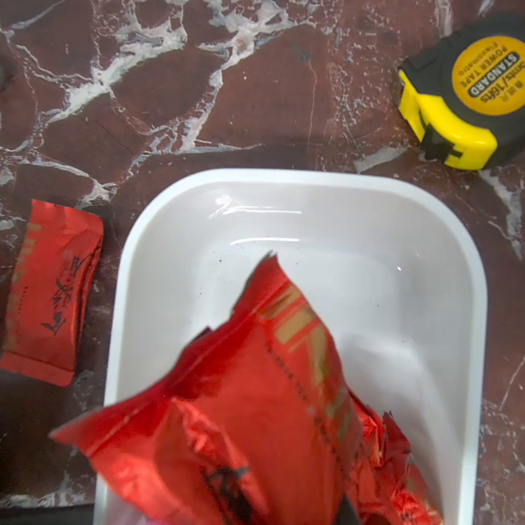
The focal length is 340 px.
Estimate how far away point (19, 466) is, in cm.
23.5
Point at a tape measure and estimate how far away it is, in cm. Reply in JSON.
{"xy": [484, 83], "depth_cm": 17.6}
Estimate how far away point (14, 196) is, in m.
0.241
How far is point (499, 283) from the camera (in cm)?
20.6
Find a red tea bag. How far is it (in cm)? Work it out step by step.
Pixel: (63, 240)
Endpoints: (32, 376), (68, 208)
Size in pixels = √((68 − 32)² + (376 − 208)²) = 172 px
Physical size ≈ 10.6 cm
Distance from the camera = focal length × physical size ÷ size in pixels = 340 × 10.6 ÷ 172 = 21.0 cm
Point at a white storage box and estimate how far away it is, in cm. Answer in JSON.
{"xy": [379, 255], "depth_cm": 21.1}
